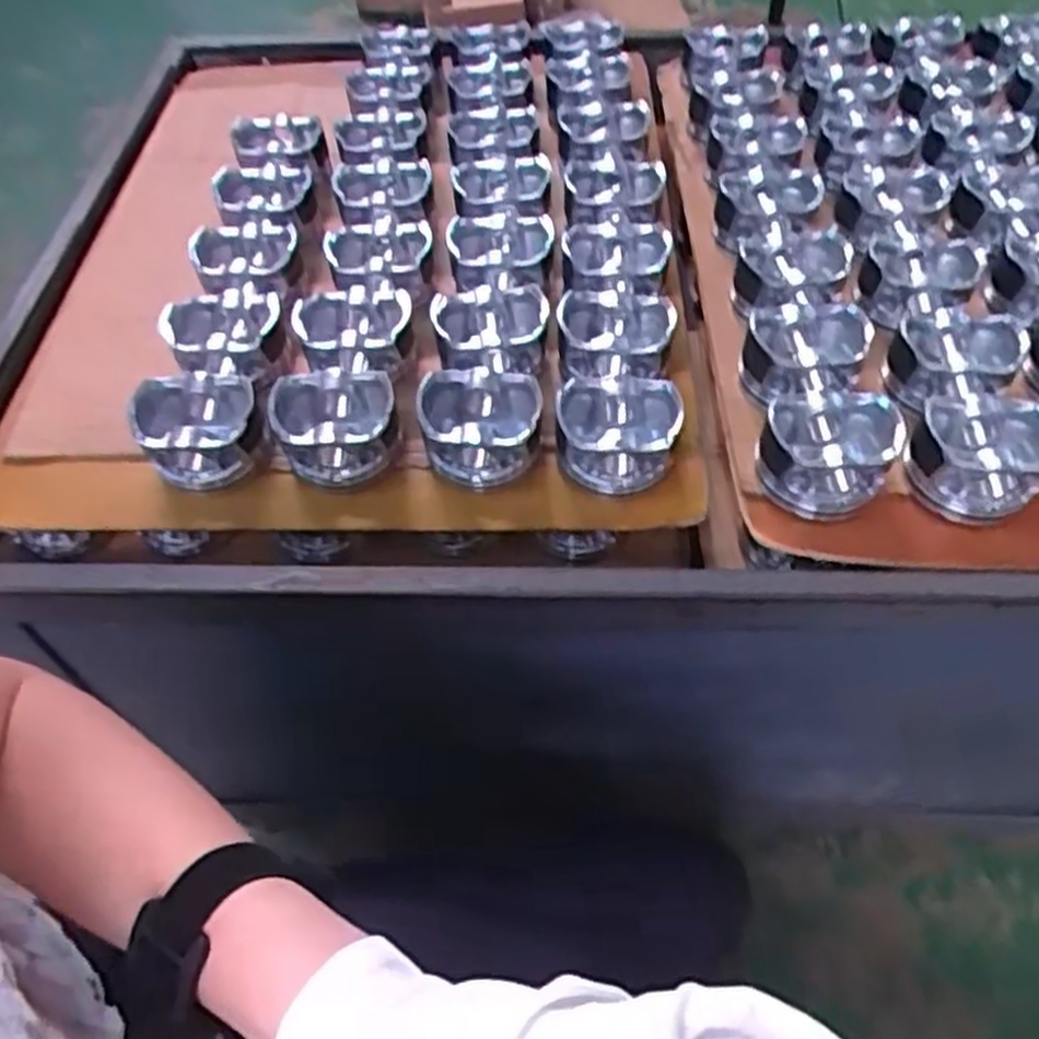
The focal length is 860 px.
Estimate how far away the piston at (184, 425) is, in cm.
59.3
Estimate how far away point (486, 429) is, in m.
0.561
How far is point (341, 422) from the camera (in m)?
0.566
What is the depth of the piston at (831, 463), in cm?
55.9
